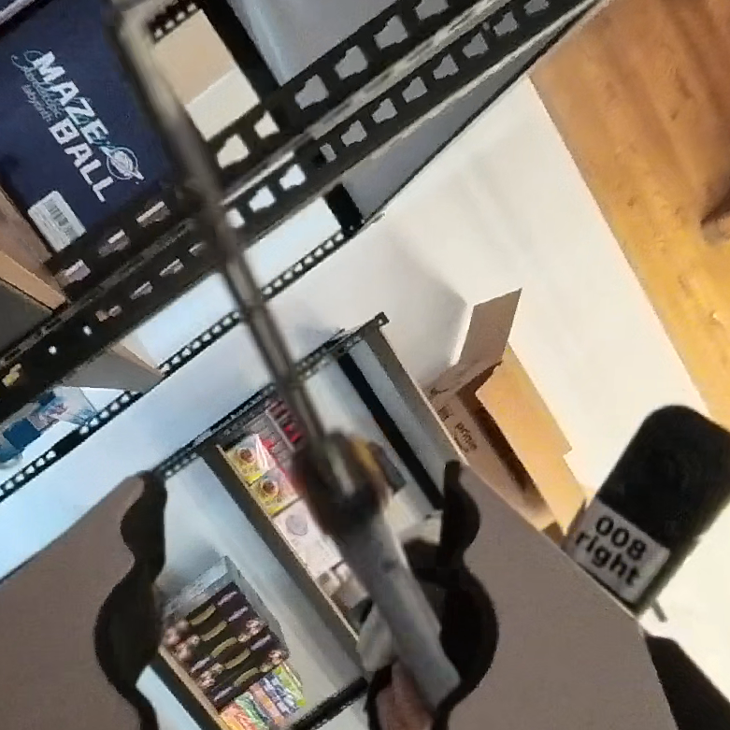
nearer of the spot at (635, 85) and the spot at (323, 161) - the spot at (323, 161)
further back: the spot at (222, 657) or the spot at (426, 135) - the spot at (222, 657)
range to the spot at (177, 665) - 2.20 meters
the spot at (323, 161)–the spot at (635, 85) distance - 2.83 meters
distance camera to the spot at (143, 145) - 0.67 meters
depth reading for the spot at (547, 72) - 3.14 meters
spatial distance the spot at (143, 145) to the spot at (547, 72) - 2.73 meters
